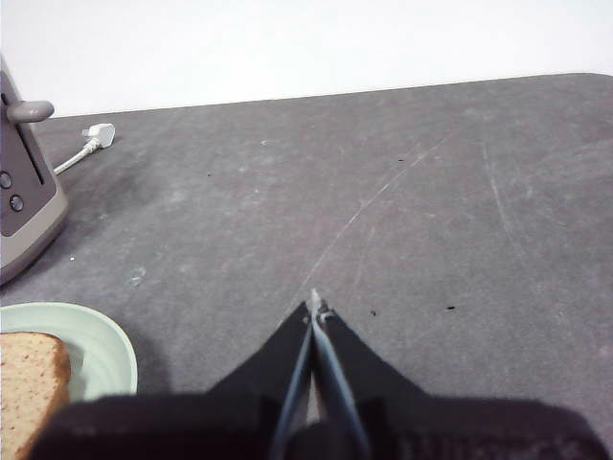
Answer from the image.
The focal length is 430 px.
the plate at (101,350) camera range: 279 mm.
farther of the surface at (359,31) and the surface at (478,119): The surface at (359,31).
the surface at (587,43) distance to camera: 693 mm.
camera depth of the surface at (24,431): 221 mm.
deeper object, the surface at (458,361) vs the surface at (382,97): The surface at (382,97).
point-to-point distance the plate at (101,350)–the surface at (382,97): 577 mm.
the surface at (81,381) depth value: 269 mm.
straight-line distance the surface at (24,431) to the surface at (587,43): 854 mm.
